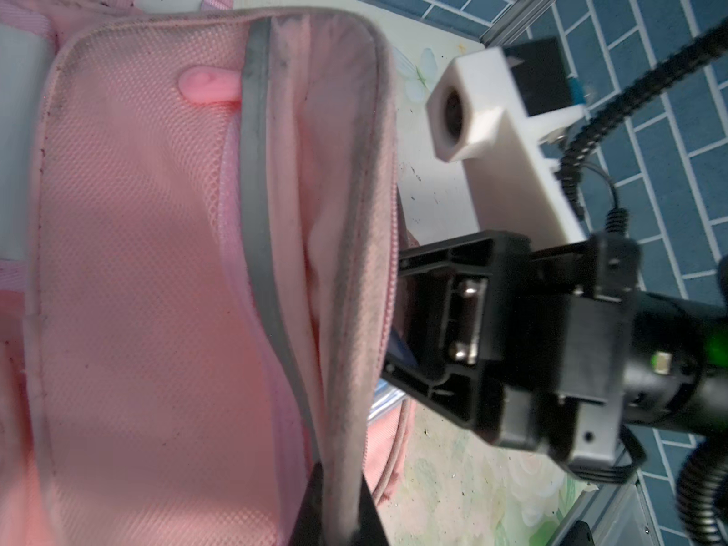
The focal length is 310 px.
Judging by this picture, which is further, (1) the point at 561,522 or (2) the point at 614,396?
(1) the point at 561,522

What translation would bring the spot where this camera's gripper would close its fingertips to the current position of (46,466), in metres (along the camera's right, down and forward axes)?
(-0.129, 0.020, 0.025)

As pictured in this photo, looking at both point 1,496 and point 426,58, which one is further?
point 426,58

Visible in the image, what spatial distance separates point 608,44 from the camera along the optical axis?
54.0 cm

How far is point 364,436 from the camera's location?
0.246 feet

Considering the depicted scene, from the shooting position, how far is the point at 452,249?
5.30 inches

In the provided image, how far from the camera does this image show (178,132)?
11.8 cm

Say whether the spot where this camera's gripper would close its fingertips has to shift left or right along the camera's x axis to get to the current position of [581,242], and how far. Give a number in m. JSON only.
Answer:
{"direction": "right", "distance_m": 0.089}

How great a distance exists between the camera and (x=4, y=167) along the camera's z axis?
0.15 m

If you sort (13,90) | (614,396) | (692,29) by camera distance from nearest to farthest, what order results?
(614,396) < (13,90) < (692,29)

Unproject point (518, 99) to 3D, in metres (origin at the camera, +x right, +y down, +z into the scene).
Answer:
(0.057, -0.060, 0.127)

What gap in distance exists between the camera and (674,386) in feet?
0.40

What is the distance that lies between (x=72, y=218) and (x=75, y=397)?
2.90 inches

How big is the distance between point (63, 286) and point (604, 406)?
21.3cm

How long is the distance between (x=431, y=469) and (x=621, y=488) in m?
0.46

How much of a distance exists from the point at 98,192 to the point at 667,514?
88.2 cm

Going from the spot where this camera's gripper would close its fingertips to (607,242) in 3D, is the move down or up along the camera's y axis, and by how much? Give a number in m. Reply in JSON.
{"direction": "up", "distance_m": 0.067}

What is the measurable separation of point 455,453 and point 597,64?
1.965ft

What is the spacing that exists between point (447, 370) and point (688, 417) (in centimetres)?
8.6

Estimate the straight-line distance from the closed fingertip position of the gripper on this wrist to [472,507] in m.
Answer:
0.34

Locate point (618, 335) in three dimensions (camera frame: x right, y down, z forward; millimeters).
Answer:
(84, 20, 109)

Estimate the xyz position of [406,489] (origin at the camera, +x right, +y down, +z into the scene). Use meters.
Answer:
(0.042, 0.203, 0.297)

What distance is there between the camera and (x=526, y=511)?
395 millimetres

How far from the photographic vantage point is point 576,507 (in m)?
0.46

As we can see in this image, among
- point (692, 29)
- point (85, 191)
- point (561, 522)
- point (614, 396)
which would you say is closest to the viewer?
point (614, 396)

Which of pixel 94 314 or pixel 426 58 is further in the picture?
pixel 426 58

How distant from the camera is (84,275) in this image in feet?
0.40
